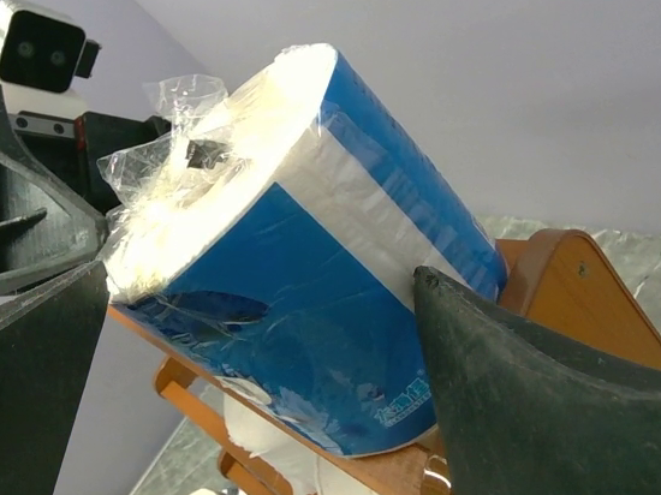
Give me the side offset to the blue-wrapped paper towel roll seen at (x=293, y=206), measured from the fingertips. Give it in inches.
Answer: right by 0.4 inches
